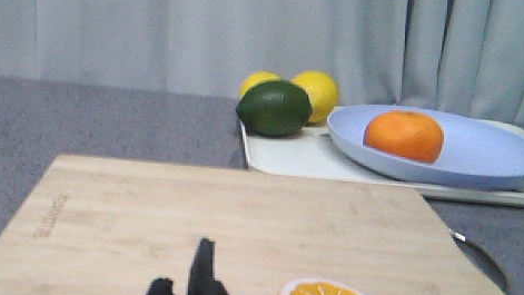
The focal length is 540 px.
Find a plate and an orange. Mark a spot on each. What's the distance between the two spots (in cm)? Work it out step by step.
Plate: pixel (484, 157), depth ≈ 63.8 cm
Orange: pixel (409, 135), depth ≈ 54.1 cm
Gap in the image plane ≈ 12.5 cm
Depth gap = 63.8 - 54.1 = 9.7 cm
Distance = √(gap in the image plane² + depth gap²) = √(12.5² + 9.7²) = 15.8 cm
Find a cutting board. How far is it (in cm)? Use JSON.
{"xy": [106, 225], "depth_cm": 39.2}
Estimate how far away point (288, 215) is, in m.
0.43
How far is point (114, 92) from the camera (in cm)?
78.6
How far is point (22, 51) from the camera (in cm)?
79.4
